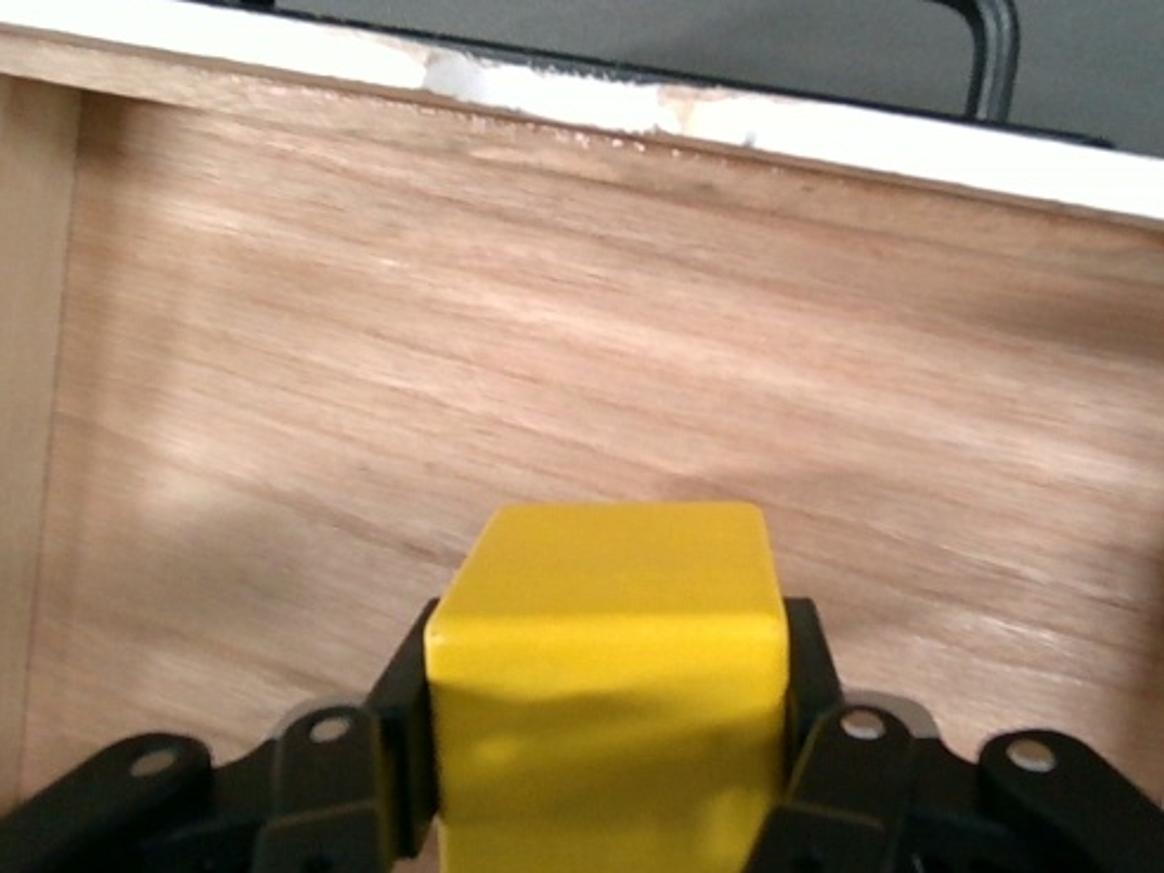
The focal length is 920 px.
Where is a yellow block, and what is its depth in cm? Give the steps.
Position in the image: (604, 644)
Edge pixels: (434, 701), (781, 701)
Span in the image = 781 - 434 = 347 px
True span: about 4.7 cm
Depth = focal length * true span / span in the image = 920 * 4.7 / 347 = 12.5 cm
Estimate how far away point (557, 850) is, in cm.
12.9
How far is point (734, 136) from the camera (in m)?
0.147
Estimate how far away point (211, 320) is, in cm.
24.1
